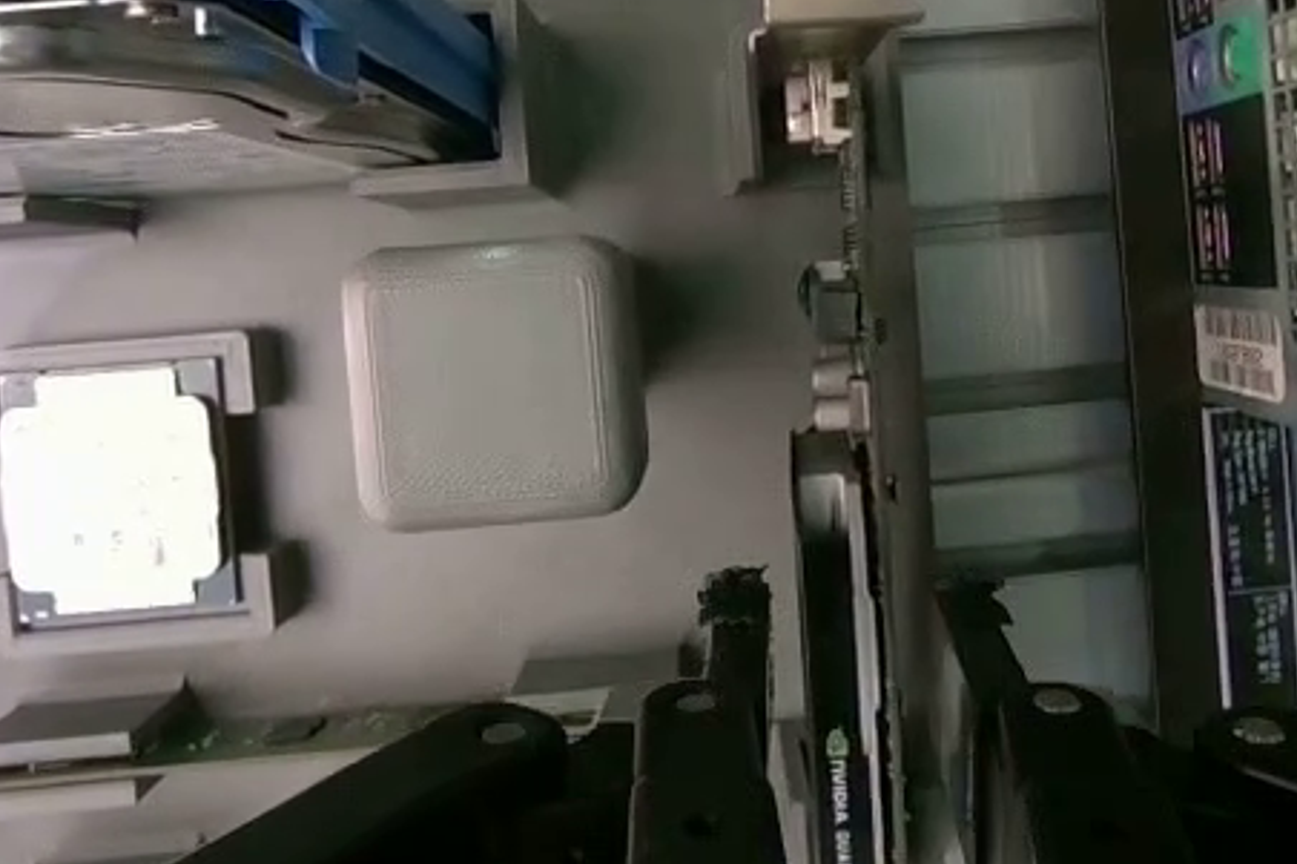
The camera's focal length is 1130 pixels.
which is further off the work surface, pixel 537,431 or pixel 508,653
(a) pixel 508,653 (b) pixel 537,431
(b)
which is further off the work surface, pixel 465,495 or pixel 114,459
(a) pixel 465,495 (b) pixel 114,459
(a)
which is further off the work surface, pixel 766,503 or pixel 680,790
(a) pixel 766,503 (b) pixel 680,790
(b)
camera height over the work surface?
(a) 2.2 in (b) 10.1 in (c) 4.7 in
(b)
